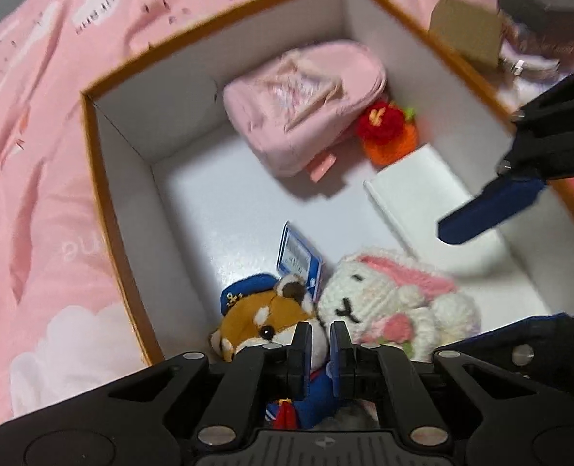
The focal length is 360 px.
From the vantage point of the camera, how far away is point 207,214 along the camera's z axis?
0.292 meters

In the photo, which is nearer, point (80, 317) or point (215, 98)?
point (80, 317)

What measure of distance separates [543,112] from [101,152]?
24.8cm

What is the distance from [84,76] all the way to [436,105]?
401 millimetres

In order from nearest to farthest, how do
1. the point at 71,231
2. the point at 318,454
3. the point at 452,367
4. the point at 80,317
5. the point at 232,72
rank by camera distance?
the point at 318,454 → the point at 452,367 → the point at 80,317 → the point at 71,231 → the point at 232,72

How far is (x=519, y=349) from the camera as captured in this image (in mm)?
92

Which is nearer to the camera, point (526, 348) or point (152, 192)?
point (526, 348)

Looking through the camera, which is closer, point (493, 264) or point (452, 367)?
point (452, 367)

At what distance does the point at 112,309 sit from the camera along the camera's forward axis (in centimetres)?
20.8

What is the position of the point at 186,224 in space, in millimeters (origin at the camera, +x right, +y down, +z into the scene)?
(-84, -7, 293)

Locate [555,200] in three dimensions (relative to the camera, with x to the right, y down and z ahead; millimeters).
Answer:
(135, -18, 146)

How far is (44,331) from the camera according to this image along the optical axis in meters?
0.210

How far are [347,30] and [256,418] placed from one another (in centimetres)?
30.2

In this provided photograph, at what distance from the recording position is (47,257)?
0.237 meters

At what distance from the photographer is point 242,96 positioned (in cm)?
25.9

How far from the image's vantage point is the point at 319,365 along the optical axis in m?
0.193

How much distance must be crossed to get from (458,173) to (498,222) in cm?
10.7

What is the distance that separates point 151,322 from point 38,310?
0.129m

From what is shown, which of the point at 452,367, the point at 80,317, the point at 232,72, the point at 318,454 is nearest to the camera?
the point at 318,454

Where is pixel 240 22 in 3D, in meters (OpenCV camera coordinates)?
(-0.037, -0.156, 0.235)

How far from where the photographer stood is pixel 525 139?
125mm

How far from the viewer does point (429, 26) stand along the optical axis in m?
0.271

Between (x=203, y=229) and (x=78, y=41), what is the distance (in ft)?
1.432
